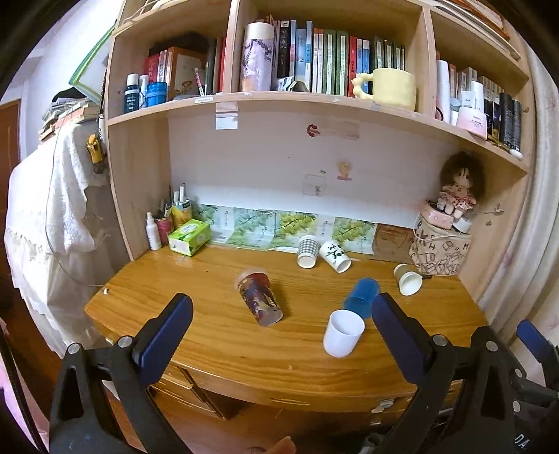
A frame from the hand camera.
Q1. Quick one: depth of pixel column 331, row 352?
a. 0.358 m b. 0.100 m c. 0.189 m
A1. a

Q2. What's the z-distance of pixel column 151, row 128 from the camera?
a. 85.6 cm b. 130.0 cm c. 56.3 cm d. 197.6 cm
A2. c

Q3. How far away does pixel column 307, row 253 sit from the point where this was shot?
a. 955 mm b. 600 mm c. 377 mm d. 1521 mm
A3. b

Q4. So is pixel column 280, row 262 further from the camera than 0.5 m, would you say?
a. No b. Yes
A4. b

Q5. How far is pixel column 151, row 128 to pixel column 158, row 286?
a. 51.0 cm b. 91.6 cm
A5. a

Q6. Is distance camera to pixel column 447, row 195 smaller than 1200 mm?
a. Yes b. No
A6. a

